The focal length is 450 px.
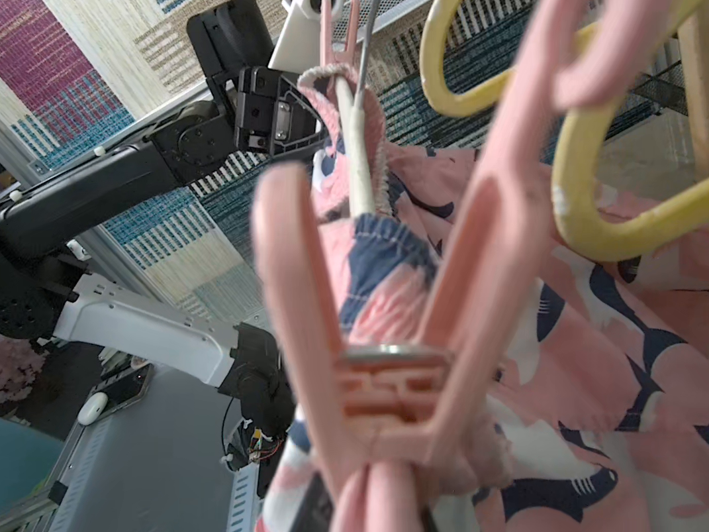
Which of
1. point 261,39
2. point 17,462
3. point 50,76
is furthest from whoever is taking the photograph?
point 17,462

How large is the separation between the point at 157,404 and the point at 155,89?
0.54 meters

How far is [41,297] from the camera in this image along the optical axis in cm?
48.9

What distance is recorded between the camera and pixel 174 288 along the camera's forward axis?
0.93m

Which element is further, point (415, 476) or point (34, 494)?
point (34, 494)

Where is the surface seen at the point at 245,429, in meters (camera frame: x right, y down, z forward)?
(-0.166, 0.231, 0.706)

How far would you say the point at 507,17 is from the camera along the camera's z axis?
0.70m

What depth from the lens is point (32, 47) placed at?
2.214 feet

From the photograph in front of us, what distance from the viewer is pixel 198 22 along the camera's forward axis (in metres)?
0.40

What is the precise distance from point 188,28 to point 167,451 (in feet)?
2.07

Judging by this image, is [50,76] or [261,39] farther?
[50,76]

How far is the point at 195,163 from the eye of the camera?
0.45m

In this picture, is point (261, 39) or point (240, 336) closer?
point (261, 39)

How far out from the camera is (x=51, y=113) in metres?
0.73

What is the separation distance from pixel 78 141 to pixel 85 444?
1.807 ft

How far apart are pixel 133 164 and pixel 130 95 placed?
356mm

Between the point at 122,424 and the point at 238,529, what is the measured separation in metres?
0.43

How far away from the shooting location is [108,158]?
1.471 feet

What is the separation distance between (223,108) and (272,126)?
8.2cm

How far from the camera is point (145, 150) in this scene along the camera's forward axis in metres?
0.44

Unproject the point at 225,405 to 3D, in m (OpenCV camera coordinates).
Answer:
(-0.219, 0.218, 0.779)

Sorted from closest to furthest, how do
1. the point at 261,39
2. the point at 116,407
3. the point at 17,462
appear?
the point at 261,39 → the point at 116,407 → the point at 17,462

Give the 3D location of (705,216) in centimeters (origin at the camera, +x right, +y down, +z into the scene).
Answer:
(10.4, -1.4, 13.0)
